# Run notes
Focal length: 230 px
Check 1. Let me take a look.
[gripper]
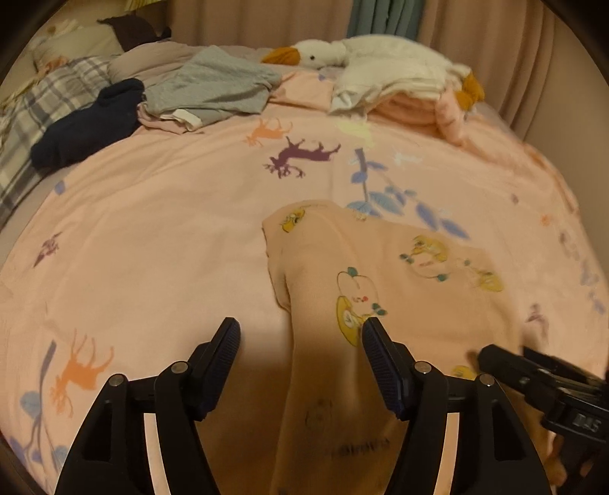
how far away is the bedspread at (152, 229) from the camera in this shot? Around 185 mm.
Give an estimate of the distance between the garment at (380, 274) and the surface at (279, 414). Around 108 mm.
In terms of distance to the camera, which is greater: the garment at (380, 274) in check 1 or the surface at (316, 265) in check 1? The garment at (380, 274) in check 1.
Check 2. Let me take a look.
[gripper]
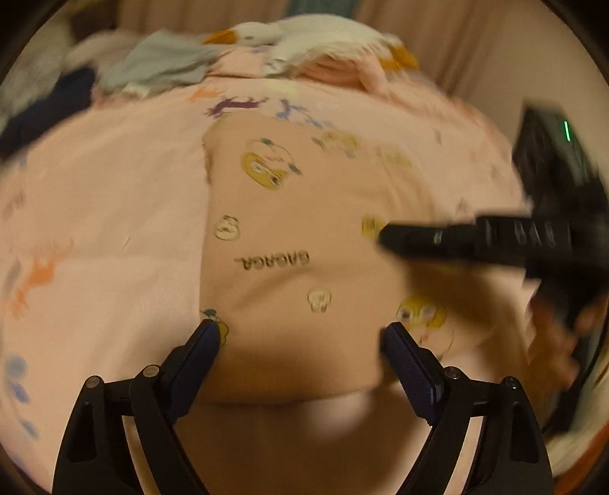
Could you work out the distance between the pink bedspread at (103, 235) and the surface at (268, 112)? Around 270 mm.
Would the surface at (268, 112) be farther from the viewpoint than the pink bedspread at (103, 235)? Yes.
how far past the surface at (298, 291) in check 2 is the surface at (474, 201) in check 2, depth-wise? Around 164 mm.
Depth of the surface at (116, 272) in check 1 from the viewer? Around 154 mm.
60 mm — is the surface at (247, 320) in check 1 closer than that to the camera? No.
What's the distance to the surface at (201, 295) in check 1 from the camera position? Around 153 mm.
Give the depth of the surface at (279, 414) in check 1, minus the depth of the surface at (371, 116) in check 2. -253 mm.
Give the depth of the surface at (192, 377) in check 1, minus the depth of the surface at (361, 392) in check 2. -35 mm.
